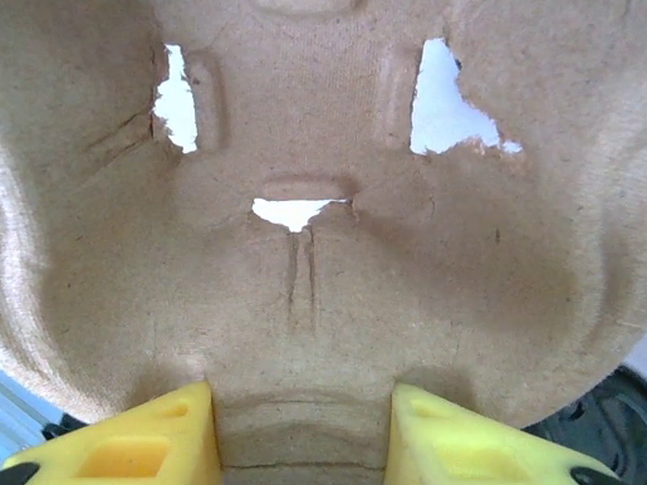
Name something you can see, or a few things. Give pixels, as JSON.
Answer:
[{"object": "held carrier", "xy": [299, 186]}]

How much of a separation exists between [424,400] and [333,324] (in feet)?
0.066

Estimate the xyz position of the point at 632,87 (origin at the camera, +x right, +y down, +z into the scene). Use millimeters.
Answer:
(43, -22, 71)

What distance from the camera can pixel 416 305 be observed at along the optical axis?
0.307 ft

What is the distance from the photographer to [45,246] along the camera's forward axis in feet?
0.243

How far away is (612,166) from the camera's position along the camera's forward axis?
0.074 metres

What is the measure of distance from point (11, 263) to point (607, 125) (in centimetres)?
9.0

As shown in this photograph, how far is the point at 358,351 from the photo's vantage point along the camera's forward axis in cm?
8.8

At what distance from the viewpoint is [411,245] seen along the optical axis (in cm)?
10.2

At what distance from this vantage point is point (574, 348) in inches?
3.27

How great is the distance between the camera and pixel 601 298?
3.19 inches

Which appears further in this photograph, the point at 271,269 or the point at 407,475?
the point at 271,269

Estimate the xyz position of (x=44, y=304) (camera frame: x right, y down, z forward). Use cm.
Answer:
(-4.4, 1.0, 7.5)

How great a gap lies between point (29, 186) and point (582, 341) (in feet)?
0.295

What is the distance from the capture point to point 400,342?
0.090 meters

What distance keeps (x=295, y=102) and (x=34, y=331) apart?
6.7 cm

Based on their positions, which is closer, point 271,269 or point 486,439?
point 486,439

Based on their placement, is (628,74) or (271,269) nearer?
(628,74)
